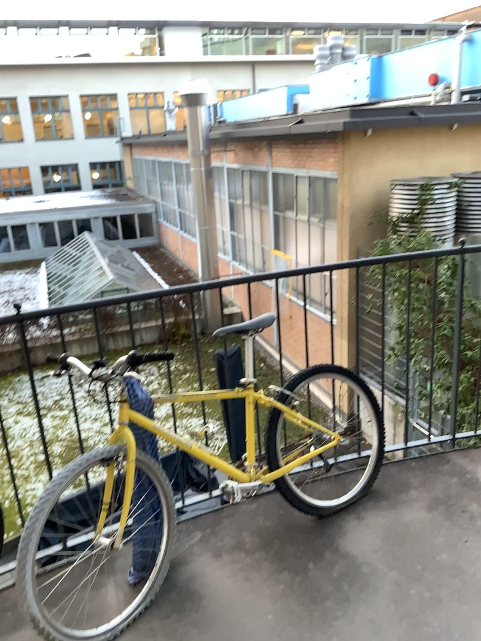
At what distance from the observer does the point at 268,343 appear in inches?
90.7

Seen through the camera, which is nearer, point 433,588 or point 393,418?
point 433,588

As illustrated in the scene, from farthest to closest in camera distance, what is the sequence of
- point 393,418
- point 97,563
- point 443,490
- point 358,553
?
1. point 393,418
2. point 443,490
3. point 358,553
4. point 97,563

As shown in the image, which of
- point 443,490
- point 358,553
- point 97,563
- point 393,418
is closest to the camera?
point 97,563

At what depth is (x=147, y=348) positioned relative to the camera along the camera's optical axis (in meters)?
2.06

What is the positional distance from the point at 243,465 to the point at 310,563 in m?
0.44

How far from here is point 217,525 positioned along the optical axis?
2.25 m

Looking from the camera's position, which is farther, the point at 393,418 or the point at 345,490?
the point at 393,418

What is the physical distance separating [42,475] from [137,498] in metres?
0.36

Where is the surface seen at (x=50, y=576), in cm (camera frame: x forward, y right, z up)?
(174, -62, -86)

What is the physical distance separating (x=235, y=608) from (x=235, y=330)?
101 cm

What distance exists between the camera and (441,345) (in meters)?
2.55

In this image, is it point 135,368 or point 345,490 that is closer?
point 135,368

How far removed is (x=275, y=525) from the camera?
2.23 meters

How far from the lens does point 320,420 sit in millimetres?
2369

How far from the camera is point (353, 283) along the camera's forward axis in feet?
7.75

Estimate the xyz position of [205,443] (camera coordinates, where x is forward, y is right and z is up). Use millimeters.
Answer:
(2088, -133, -508)

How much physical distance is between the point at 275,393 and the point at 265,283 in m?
0.48

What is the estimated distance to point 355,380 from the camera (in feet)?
8.03

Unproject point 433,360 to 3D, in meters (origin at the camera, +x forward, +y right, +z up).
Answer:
(2.57, 0.93, -0.23)

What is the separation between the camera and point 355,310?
94.4 inches

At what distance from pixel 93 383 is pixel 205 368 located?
0.45m

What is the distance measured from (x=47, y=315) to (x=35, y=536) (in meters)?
0.73
